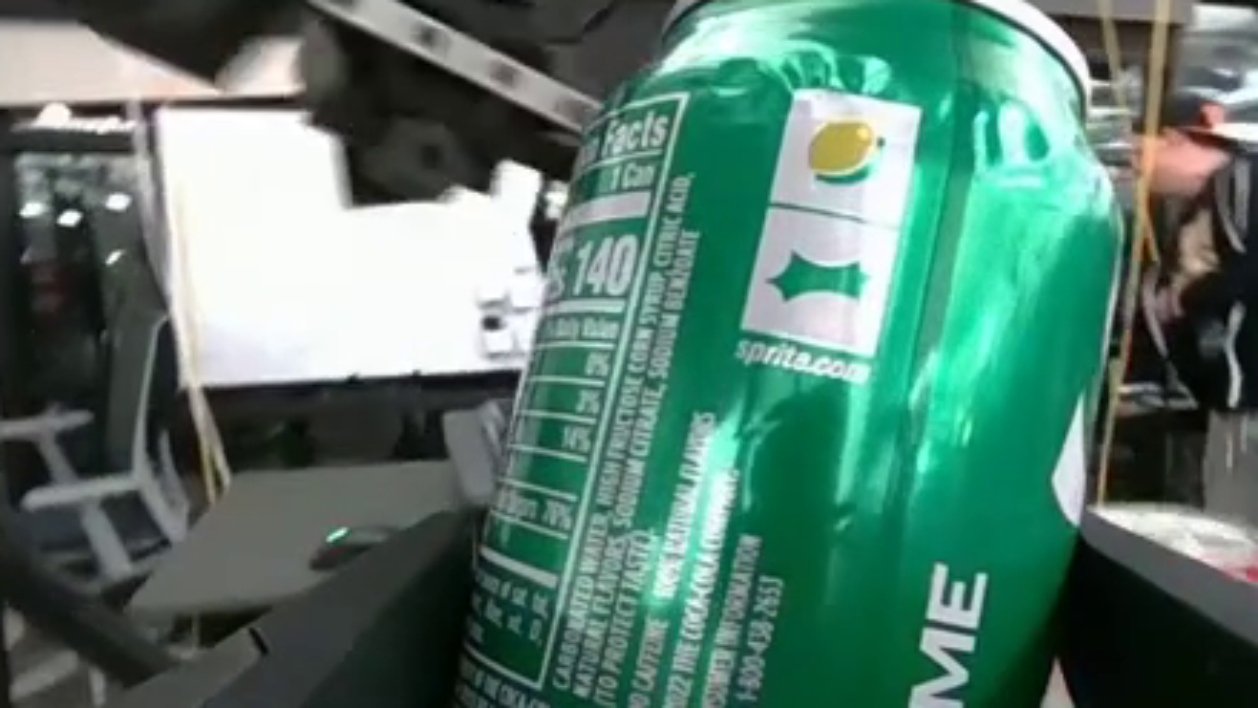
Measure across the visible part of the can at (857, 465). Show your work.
Actual span ≈ 5.5 cm
Edge pixels: (515, 403), (1082, 507)
Span in pixels = sqrt((1082 - 515)^2 + (507 - 403)^2) = 576 px
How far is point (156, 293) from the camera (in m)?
2.900
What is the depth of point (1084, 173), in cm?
9.0
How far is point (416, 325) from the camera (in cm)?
308.4
